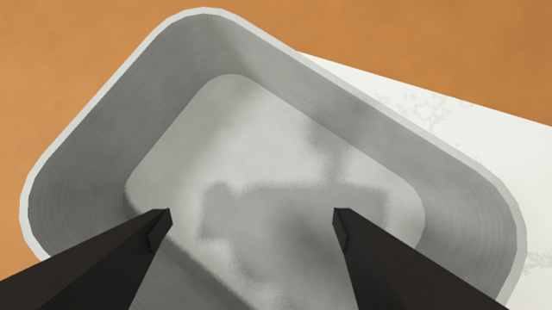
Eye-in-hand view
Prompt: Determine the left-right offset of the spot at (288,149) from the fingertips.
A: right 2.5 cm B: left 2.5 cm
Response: A

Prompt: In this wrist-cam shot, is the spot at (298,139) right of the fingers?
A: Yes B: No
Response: A

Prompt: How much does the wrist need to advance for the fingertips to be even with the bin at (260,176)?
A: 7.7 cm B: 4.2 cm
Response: A

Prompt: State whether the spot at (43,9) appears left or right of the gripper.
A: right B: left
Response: B

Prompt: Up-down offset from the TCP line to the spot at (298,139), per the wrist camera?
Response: Up 1.3 cm.

